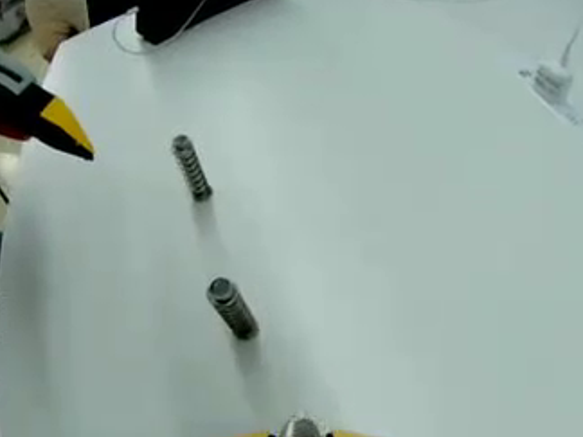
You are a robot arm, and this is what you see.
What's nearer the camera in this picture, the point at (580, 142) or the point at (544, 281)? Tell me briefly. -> The point at (544, 281), it seems.
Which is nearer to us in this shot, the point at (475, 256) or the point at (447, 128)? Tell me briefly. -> The point at (475, 256), by the look of it.
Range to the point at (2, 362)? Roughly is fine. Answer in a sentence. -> Its depth is about 219 mm.
